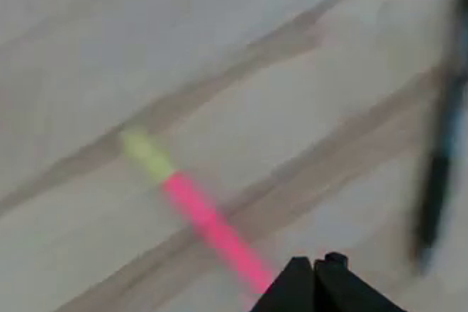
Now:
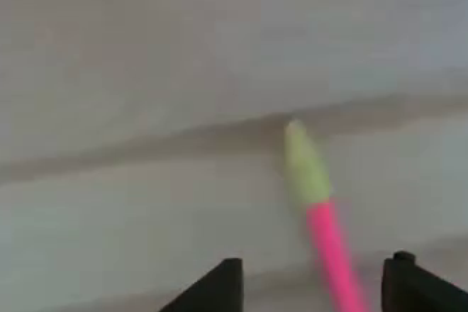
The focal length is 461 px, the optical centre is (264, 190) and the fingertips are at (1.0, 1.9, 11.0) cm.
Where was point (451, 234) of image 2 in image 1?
[284, 159]
